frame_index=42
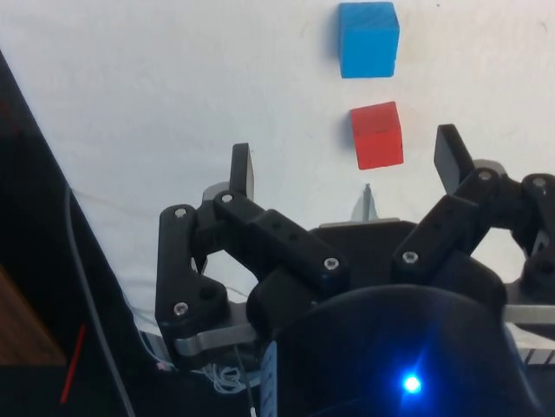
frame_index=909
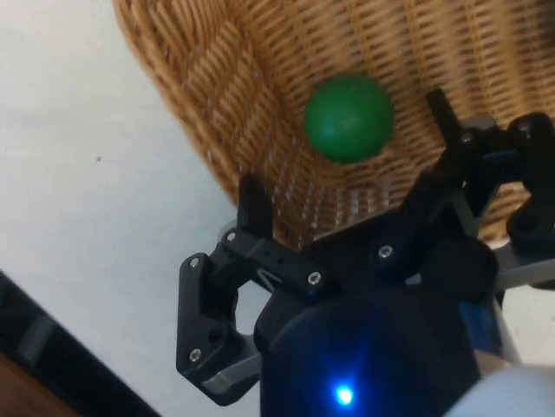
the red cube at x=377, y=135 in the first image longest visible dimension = 6.7 cm
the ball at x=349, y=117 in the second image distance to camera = 24.9 cm
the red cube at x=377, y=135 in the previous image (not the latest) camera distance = 54.8 cm
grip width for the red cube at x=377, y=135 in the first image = 4.7 cm
